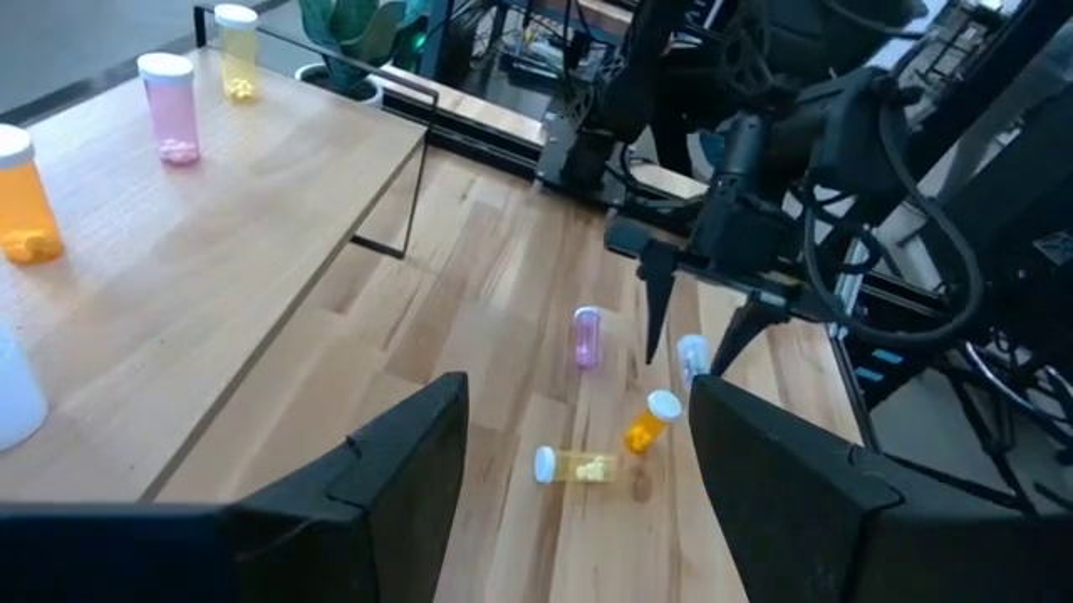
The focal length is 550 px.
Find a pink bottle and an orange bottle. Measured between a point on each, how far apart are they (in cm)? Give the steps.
Pink bottle: at (165, 69), depth ≈ 30.4 cm
Orange bottle: at (31, 242), depth ≈ 25.5 cm
Gap across the image ≈ 10.8 cm
Depth gap = 30.4 - 25.5 = 4.9 cm
Distance = √(gap across the image² + depth gap²) = √(10.8² + 4.9²) = 11.9 cm
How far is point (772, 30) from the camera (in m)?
0.379
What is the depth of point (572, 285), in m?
0.617
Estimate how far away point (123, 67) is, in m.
2.078
